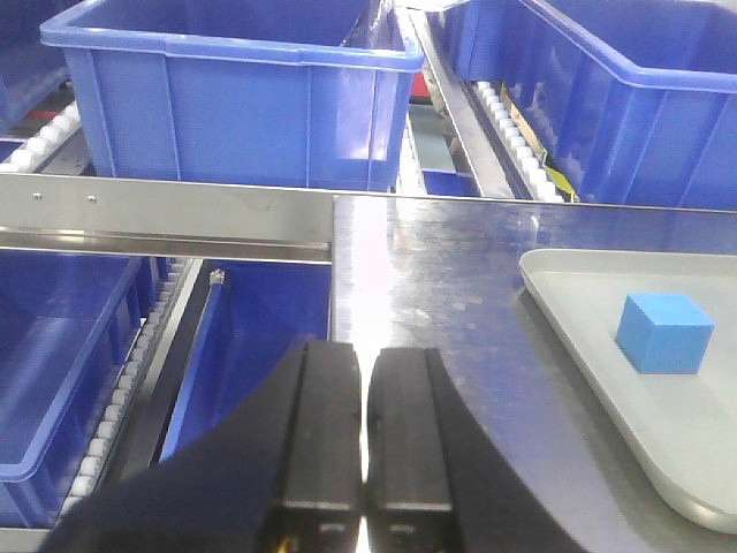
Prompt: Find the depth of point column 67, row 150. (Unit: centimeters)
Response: 67cm

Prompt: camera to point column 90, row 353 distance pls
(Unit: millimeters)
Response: 1146mm

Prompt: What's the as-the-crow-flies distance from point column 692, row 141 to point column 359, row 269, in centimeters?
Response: 38cm

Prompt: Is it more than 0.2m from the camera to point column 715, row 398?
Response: yep

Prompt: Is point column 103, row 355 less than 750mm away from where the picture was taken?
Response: nope

